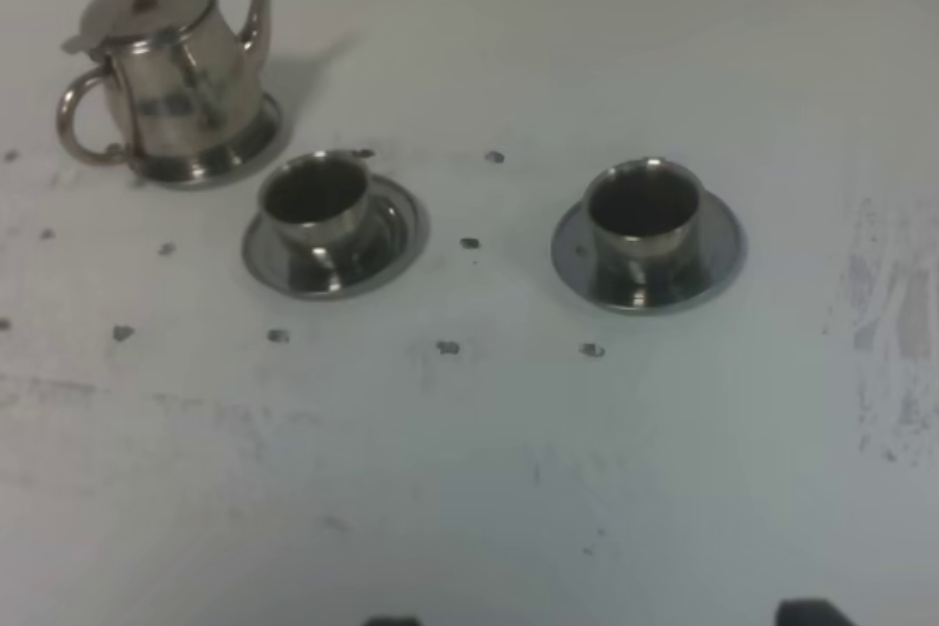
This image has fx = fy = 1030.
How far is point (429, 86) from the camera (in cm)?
64.8
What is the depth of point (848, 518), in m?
0.416
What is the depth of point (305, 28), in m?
0.709
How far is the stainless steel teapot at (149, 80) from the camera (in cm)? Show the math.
Physical size ≈ 10.3 cm
Edge pixels: (74, 80), (258, 80)
Apparent size = 258 - 74 = 184 px
Depth = focal length × physical size / apparent size = 1030 × 10.3 / 184 = 57.7 cm
